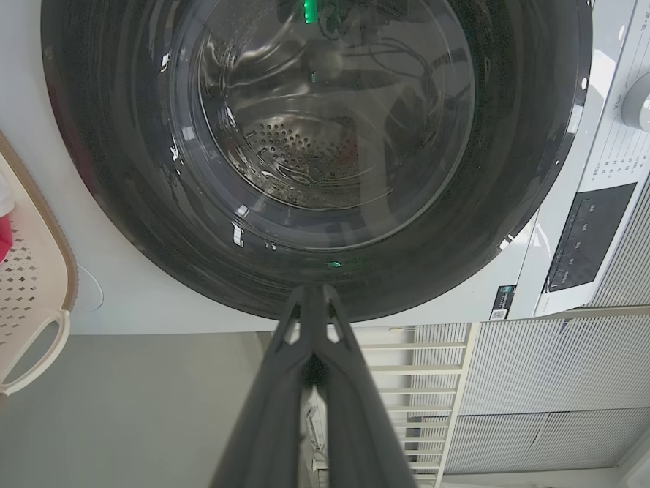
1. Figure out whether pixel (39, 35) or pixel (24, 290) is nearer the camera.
pixel (39, 35)
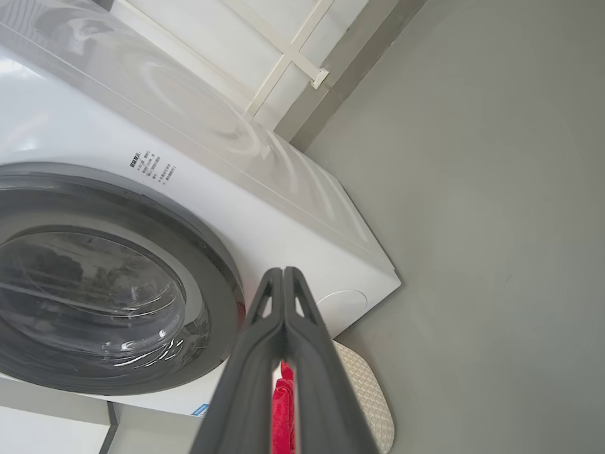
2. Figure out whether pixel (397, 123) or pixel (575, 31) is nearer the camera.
pixel (575, 31)
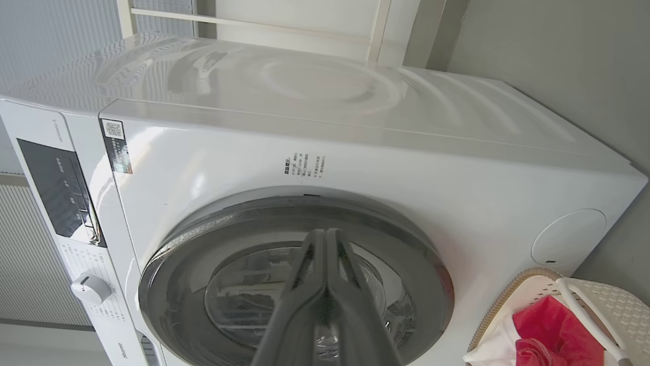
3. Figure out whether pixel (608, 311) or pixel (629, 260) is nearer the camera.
pixel (608, 311)
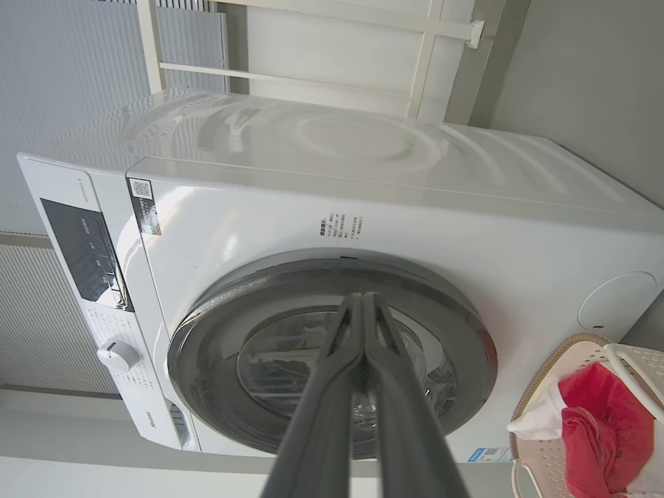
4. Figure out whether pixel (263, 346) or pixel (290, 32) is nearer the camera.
pixel (263, 346)
